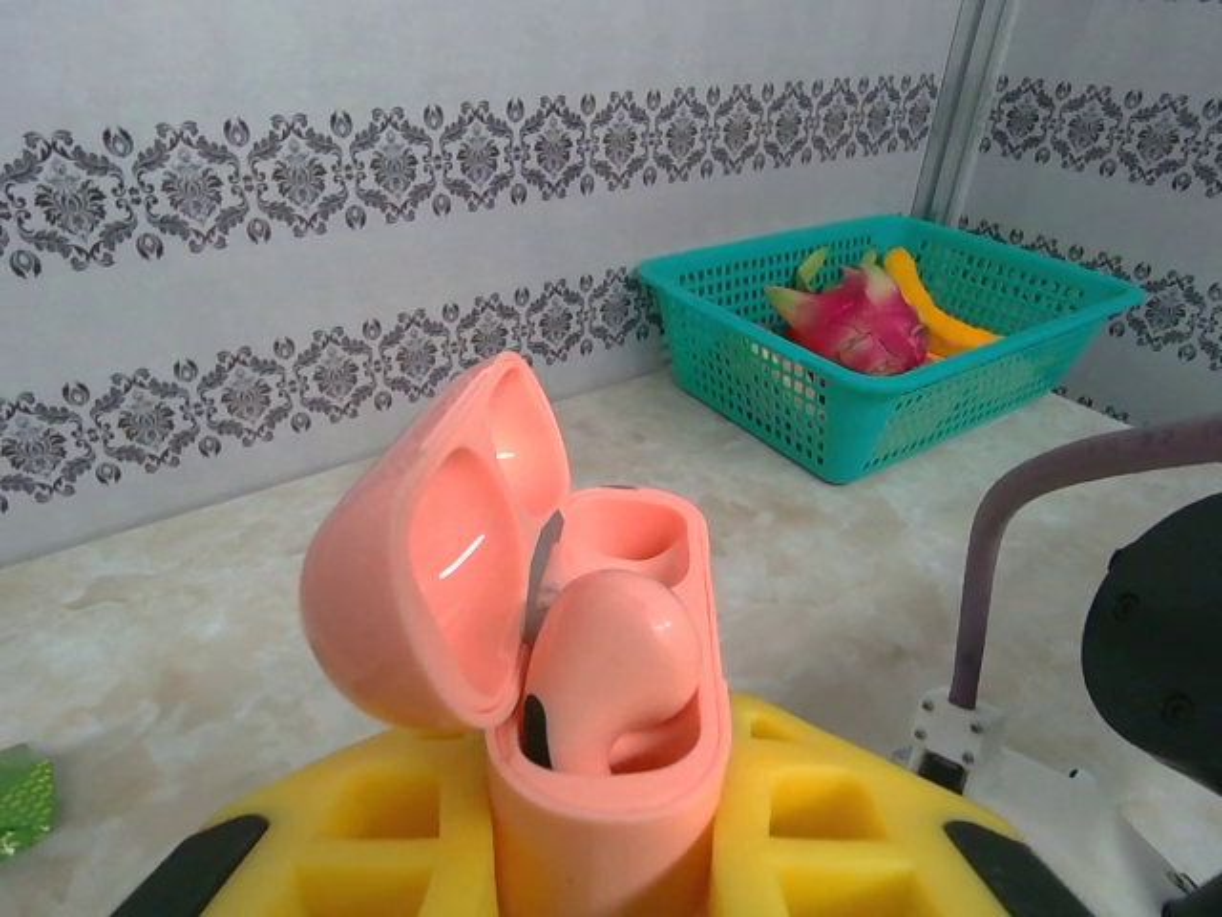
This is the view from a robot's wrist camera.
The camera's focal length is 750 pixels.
Would turning the camera to the right make the salmon-pink charging case at (417,564) drift toward the edge of the frame? yes
If the camera had to dodge the salmon-pink charging case at (417,564), which way should it dodge, left or right? right
